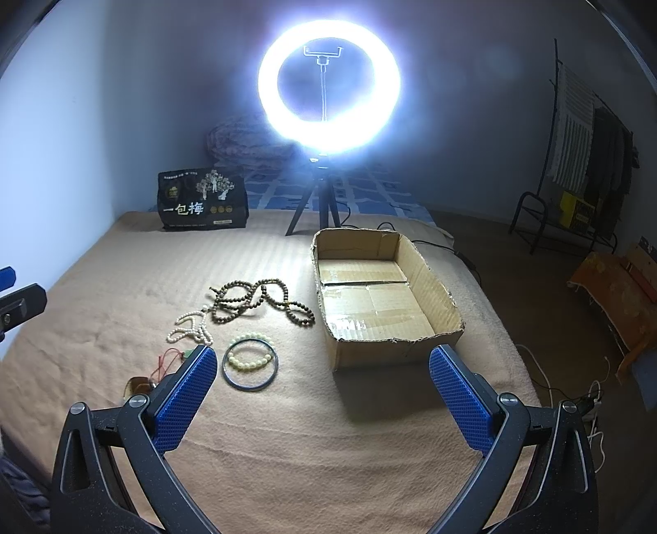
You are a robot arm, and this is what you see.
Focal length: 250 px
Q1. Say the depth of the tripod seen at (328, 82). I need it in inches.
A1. 14.4 in.

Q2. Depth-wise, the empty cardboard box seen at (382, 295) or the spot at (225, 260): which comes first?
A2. The empty cardboard box seen at (382, 295).

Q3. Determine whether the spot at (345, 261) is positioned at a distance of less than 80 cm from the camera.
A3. Yep.

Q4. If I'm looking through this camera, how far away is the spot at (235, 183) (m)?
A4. 0.550 m.

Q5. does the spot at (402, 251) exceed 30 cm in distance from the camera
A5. Yep.

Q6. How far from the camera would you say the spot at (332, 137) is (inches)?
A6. 16.9 in.

